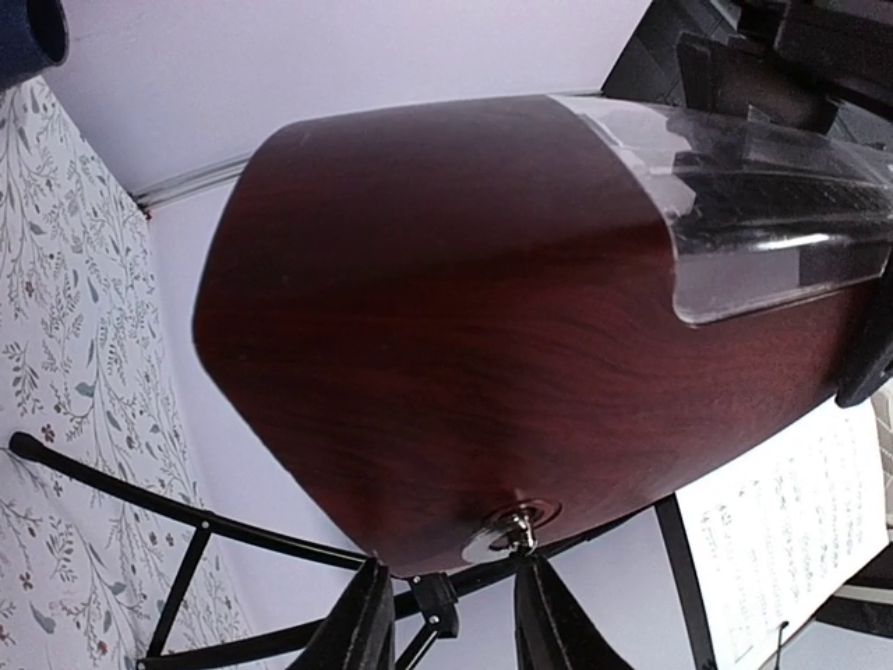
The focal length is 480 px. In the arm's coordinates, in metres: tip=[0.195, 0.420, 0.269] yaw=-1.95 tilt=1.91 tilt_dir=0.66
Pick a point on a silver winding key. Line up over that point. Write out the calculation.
Silver winding key: pixel (529, 532)
Spot straight below the gripper: (454, 576)
Offset right in the image ≈ 0.000 m
Offset up in the image ≈ -0.008 m, ignoring height (the point only appears above the landing spot because of the viewpoint)
Image right, in the arm's axes = (cos(yaw), sin(yaw)) = (cos(-1.95), sin(-1.95)) = (-0.370, -0.929)
Image up, in the arm's axes = (-sin(yaw), cos(yaw)) = (0.929, -0.370)
Move = offset right × image right + offset up × image up = 0.000 × (-0.370, -0.929) + (-0.008) × (0.929, -0.370) = (-0.007, 0.003) m
Target = tip + move = (0.195, 0.420) + (-0.007, 0.003) = (0.188, 0.423) m
Distance to move = √((-0.007)² + 0.003²) = 0.008 m
Lined up already (within 0.02 m)? 0.008 < 0.02, so yes
